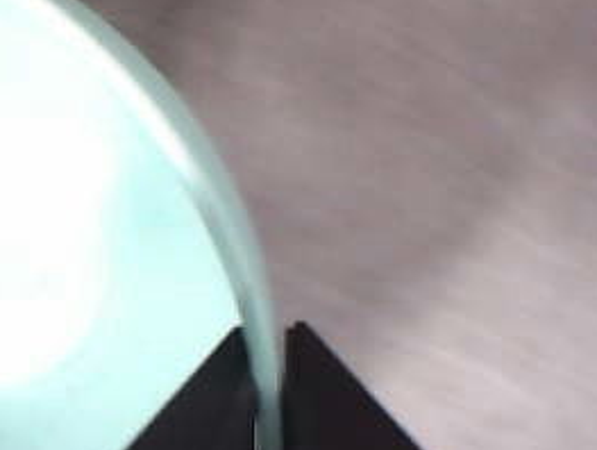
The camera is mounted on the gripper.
- Which is the more faraway one, the spot at [14, 10] or the spot at [180, 3]?
- The spot at [180, 3].
- Work out how far the spot at [14, 412] is from the camera's viewpoint.
- ~16.1 cm.
- I need the actual distance from the spot at [480, 112] to the spot at [14, 412], not the on-screen one.
- ~8.9 cm.
- What's the z-distance of the spot at [87, 267] from the camera?
- ~15.9 cm.
- what is distance between the spot at [60, 298] and the spot at [14, 10]
- ~4.9 cm.
- I'd like the distance from the camera to the spot at [486, 289].
- ~18.0 cm.
- How far does the camera sit from the spot at [480, 112]?
- ~17.3 cm.
- What's the distance to the spot at [60, 298] from the camera position?
- ~16.1 cm.
